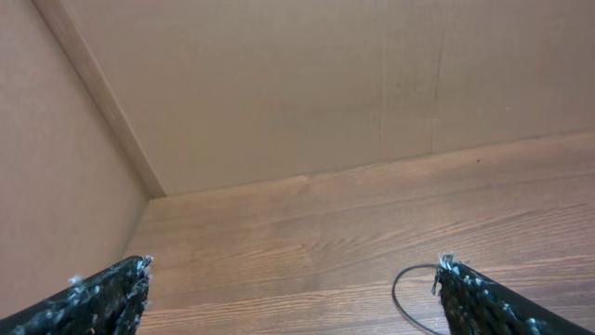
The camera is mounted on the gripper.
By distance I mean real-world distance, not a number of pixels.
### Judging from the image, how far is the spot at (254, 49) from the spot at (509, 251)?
0.695 meters.

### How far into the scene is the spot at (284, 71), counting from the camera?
0.726 meters.

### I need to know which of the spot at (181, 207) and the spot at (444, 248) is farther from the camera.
The spot at (181, 207).

